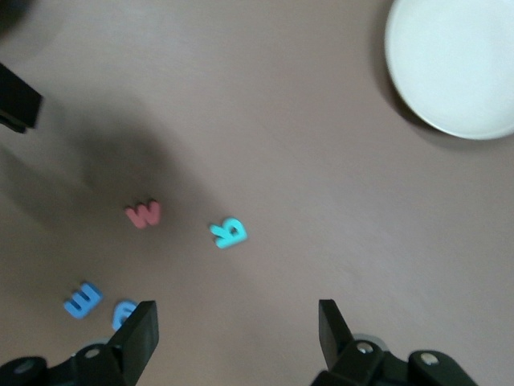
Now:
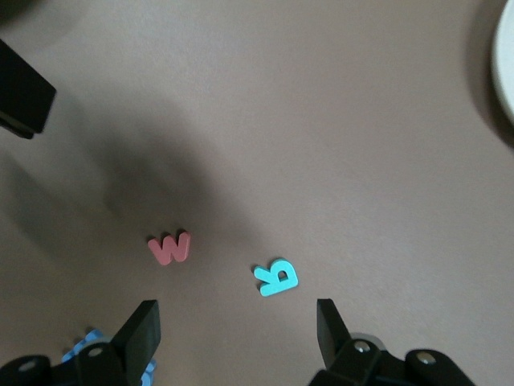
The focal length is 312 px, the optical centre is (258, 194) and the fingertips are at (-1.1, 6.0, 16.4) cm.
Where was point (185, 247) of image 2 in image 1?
[156, 213]
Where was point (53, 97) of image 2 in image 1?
[40, 101]
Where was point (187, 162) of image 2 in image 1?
[152, 145]
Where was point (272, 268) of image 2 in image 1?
[225, 226]
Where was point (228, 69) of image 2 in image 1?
[182, 69]
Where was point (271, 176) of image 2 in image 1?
[220, 153]
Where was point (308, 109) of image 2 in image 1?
[248, 99]
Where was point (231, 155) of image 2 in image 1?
[187, 138]
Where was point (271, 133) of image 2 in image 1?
[219, 119]
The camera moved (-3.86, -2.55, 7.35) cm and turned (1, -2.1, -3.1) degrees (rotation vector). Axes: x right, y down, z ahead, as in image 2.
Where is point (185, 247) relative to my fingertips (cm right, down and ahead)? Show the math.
Match in image 1: (156, 213)
Lens distortion: small
Corrected for the turn = (156, 213) rotated by (-1, 2.1, 3.1) degrees = (167, 213)
Disparity in y = 213 − 247 = -34 px
Pixels from centre = 213 − 194 = 19 px
Depth = (focal length × move down − pixels from centre × move ahead) / disparity = (312 × (-2.55) − 19 × 7.35) / (-34) = (-795.6 − 139.65) / (-34) = -935.25 / (-34) = 27.5 cm
Right of the camera = (x − centre x) × depth / focal length = (185 − 258) × 27.5 / 312 = -6.4 cm
Down from the camera = (y − centre y) × depth / focal length = (247 − 194) × 27.5 / 312 = 4.7 cm
From the fingertips = (right, down, depth) − fingertips = (-6.4, 4.7, 27.5) − (-1.1, 6.0, 16.4) = (-5.3, -1.3, 11.1) cm
Between the fingers? no
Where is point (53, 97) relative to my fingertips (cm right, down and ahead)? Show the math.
Match in image 1: (40, 101)
Lens distortion: small, but there's too little parallax to triangulate reliably
Depth by eye ≈ 20.7 cm
Right of the camera ≈ -13.8 cm
Down from the camera ≈ -6.5 cm
From the fingertips = (right, down, depth) − fingertips = (-13.8, -6.5, 20.7) − (-1.1, 6.0, 16.4) = (-12.7, -12.5, 4.3) cm
Between the fingers? no
